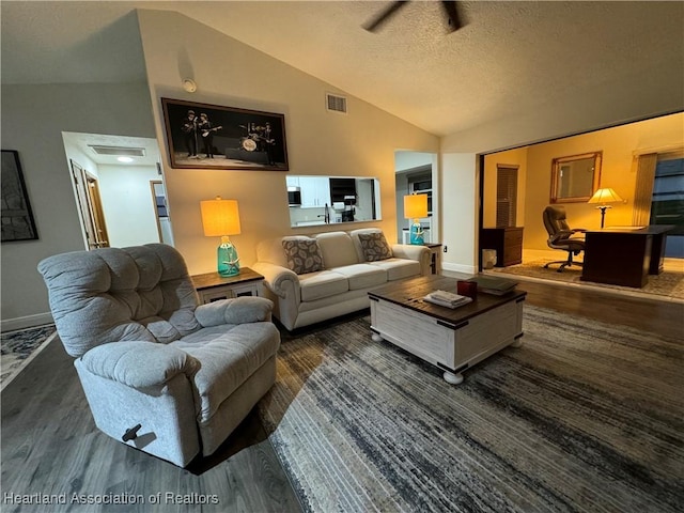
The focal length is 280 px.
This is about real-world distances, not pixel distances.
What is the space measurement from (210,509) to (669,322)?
3788 mm

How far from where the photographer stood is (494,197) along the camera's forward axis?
5301 millimetres

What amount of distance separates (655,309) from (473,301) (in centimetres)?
238

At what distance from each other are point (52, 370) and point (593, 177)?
27.1 feet

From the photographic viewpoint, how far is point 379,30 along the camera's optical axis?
2.48 meters

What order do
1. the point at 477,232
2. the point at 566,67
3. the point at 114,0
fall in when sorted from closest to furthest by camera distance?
the point at 114,0 < the point at 566,67 < the point at 477,232

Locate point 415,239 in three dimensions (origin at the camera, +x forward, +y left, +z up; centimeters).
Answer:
(427, -113, 25)

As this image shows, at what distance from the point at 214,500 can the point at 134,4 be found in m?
3.62

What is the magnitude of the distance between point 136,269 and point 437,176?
459 centimetres

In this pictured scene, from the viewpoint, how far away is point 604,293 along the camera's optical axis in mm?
3400

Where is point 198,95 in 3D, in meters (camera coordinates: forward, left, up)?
(2.84, 1.47, 1.64)

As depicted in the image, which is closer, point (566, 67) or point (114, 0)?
point (114, 0)

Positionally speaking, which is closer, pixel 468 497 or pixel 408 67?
pixel 468 497

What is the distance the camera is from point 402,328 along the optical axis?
2.19 metres

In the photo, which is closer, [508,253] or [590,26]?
[590,26]

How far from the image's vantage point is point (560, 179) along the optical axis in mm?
5773

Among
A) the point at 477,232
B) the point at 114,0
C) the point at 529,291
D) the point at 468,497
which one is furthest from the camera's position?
the point at 477,232

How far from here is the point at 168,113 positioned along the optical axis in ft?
8.86

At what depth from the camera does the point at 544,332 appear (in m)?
2.46

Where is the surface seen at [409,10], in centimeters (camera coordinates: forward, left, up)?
(234, -57, 208)

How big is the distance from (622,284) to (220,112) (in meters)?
5.28

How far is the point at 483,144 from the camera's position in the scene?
422cm

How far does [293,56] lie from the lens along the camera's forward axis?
10.2 ft
